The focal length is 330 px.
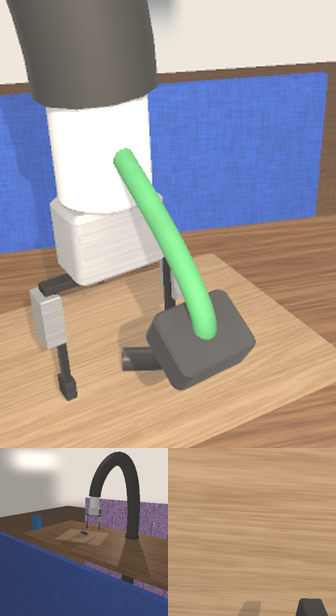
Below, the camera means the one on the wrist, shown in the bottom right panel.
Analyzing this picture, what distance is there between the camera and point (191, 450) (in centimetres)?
13.5

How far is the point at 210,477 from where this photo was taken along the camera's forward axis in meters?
0.144

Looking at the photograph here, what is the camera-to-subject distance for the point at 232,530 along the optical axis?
6.39 inches

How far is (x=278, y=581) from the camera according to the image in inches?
7.31

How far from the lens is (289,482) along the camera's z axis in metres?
0.150
